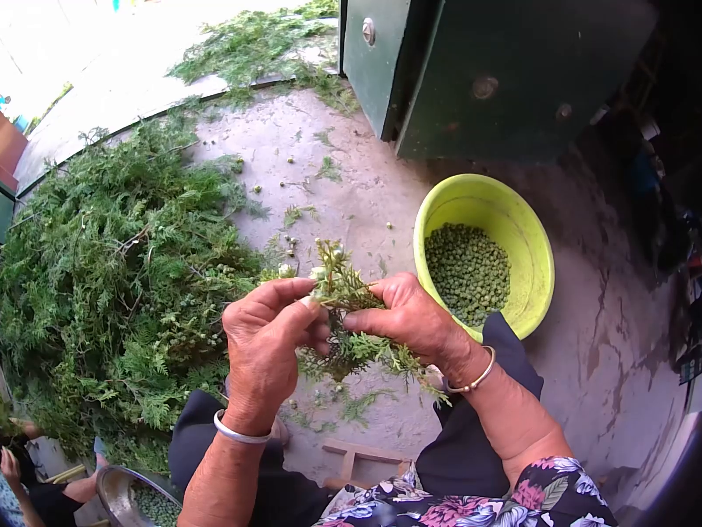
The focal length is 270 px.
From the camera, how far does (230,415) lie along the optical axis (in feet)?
0.61

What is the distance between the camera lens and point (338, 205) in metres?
0.81

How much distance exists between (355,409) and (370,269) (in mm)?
395

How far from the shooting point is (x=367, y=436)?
637 millimetres

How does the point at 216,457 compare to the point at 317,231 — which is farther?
the point at 317,231

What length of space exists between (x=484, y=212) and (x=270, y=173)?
0.70 m

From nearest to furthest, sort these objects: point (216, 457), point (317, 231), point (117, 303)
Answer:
1. point (216, 457)
2. point (117, 303)
3. point (317, 231)

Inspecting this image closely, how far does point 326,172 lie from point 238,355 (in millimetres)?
736

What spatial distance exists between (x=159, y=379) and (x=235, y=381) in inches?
18.11

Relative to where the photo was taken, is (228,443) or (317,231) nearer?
(228,443)

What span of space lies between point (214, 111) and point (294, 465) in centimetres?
125.4

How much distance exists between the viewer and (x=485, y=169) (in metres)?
0.92

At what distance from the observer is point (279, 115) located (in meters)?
0.86

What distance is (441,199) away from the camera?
27.13 inches

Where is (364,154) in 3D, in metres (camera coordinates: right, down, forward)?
(0.051, -0.370, 0.867)

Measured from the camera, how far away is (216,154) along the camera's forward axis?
0.79 metres

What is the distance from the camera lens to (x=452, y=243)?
80.4 centimetres

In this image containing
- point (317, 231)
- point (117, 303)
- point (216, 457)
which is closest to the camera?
point (216, 457)

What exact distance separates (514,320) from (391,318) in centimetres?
61.6

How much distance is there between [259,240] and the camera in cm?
74.3

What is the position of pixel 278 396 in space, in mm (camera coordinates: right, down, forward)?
(-59, 113, 203)

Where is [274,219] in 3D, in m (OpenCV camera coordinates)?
(-0.225, -0.130, 0.768)
